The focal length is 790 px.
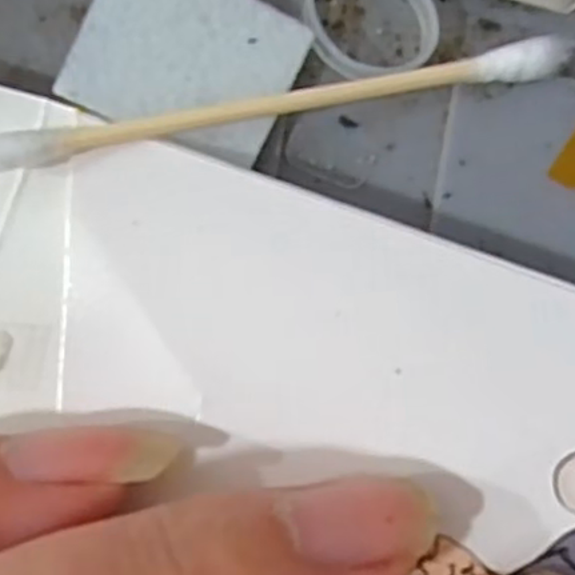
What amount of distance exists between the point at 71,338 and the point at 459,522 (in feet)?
0.168

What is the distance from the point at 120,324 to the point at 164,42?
0.035 meters

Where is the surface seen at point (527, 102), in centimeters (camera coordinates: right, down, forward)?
(3.0, -2.3, 10.0)

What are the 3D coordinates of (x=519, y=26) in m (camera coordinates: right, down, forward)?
(0.030, -0.033, 0.101)

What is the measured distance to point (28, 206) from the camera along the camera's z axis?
9.7cm

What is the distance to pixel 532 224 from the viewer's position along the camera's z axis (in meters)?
0.101

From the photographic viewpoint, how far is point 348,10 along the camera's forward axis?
3.99 inches

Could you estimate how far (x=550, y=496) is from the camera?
0.315 feet

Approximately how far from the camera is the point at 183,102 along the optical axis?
9.6 centimetres

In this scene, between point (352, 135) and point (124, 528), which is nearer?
point (124, 528)

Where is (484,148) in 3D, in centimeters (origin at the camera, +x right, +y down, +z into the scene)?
(2.5, -1.8, 10.1)

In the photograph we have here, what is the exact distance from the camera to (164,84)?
0.095m

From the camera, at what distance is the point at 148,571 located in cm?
7.6

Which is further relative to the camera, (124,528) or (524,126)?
(524,126)

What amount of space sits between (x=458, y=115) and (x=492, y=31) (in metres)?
0.012

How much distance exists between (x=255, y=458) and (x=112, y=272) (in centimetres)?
2.8

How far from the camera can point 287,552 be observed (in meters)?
0.082

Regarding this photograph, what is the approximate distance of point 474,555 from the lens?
97 millimetres

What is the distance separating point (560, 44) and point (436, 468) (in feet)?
0.174

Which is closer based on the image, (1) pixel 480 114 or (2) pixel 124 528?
(2) pixel 124 528
